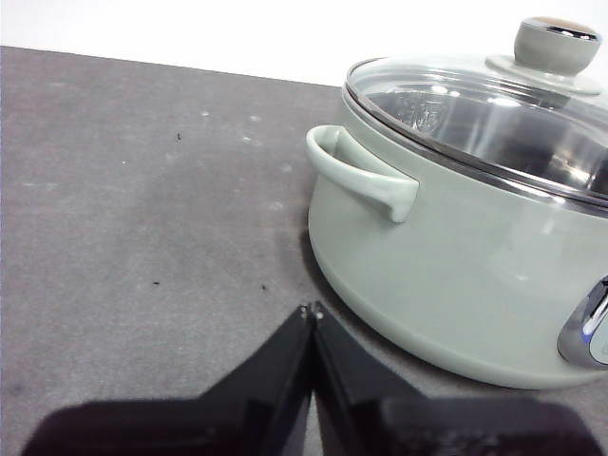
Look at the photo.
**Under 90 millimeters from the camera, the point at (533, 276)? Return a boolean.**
false

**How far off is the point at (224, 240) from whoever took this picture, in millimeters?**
360 millimeters

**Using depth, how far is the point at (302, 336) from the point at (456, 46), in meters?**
0.810 meters

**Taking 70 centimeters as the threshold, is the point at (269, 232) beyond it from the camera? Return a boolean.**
false

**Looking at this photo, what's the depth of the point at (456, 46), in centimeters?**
78.3 centimeters

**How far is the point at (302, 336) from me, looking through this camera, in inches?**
4.2 inches

